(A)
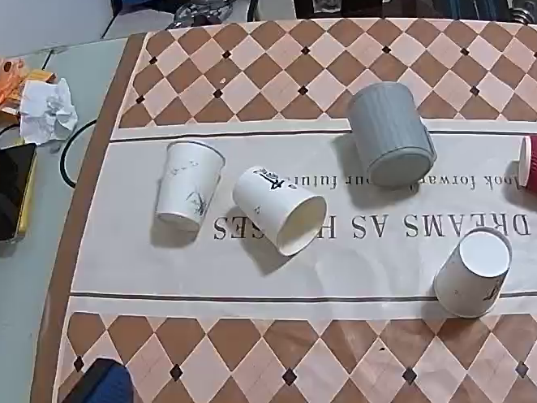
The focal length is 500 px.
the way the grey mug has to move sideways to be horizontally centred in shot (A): left.
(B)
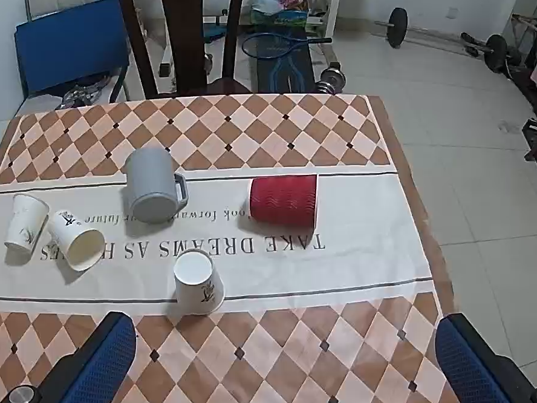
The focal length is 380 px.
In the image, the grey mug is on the left.
